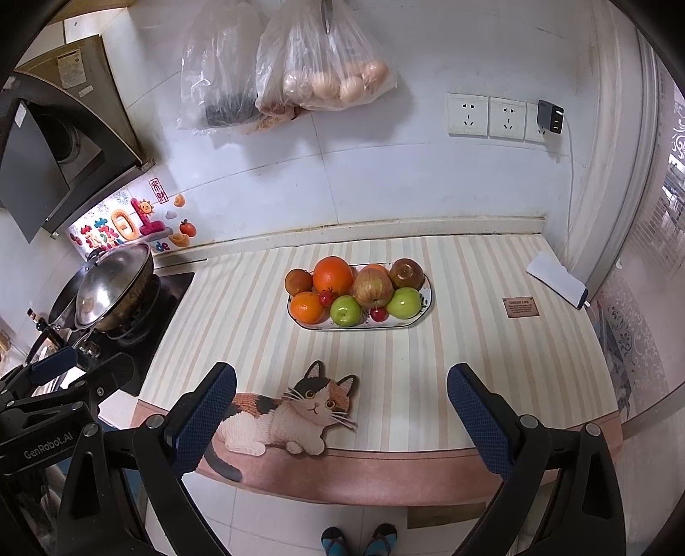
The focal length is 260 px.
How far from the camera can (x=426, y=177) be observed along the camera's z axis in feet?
1.709

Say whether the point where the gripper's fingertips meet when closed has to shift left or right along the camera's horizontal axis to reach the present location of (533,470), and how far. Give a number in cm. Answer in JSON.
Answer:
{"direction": "right", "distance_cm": 5.3}

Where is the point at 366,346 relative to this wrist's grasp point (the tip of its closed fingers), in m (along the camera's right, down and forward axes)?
(0.044, 0.061, 0.326)

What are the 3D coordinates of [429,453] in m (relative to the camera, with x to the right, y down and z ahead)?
(0.127, 0.232, 0.311)

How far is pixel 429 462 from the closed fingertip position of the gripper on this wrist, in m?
0.296

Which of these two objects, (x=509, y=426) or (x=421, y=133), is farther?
(x=421, y=133)

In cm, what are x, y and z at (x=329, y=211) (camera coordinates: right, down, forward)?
(-2.7, -19.0, 62.1)

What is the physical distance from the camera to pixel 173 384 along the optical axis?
464 mm

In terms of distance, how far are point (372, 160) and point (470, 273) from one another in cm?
31.7

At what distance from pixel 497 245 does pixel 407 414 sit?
0.452 m

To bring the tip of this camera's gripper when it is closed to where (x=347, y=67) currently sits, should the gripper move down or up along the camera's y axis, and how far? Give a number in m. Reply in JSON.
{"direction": "up", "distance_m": 0.385}

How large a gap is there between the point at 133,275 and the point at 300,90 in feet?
1.814

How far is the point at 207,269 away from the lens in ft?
2.329

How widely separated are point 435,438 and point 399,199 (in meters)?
0.491

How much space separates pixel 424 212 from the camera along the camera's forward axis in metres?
0.592

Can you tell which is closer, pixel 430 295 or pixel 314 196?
pixel 430 295

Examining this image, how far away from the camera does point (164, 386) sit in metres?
0.464

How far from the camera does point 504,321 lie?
1.388 ft

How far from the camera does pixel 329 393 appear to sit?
41.0 cm

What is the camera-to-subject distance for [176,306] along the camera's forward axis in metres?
0.631

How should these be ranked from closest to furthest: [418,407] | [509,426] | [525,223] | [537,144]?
1. [509,426]
2. [418,407]
3. [537,144]
4. [525,223]

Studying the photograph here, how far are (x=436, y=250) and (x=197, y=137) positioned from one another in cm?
62.0

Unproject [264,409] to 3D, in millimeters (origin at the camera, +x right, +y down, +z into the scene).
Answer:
(-129, 202, 405)

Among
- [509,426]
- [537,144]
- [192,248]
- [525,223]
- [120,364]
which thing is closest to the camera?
[509,426]

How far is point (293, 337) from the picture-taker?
1.634 ft

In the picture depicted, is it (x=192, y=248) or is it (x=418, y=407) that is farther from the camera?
(x=192, y=248)

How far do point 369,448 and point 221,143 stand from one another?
0.658 metres
